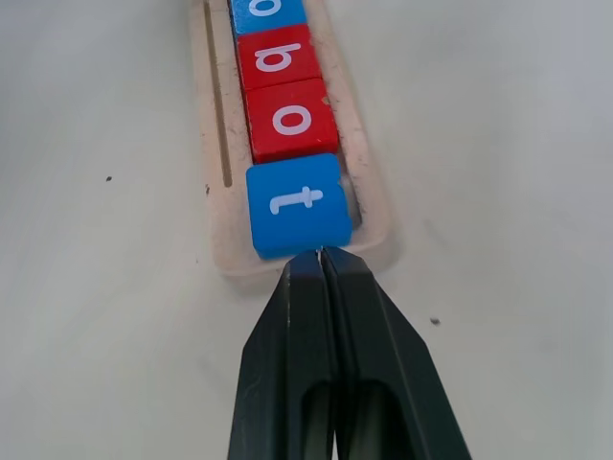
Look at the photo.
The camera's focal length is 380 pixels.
Prompt: how far away is point x=449, y=184 from the camera in this shot
Measure in centimetres. Number only.
Response: 13.5

Prompt: how far away is point x=497, y=251 from the camera in this shot
Measure in centimetres. Number only.
Response: 12.5

Prompt: how far away is point x=409, y=238 from the camera in this shot
Measure in centimetres. Number only.
Response: 12.9

Prompt: how far away is point x=244, y=387 from the camera in this shot
Measure in centimetres. Number only.
Response: 6.4

Prompt: how far away is point x=194, y=294 from the camera in this shot
Measure in centimetres. Number only.
Response: 12.7

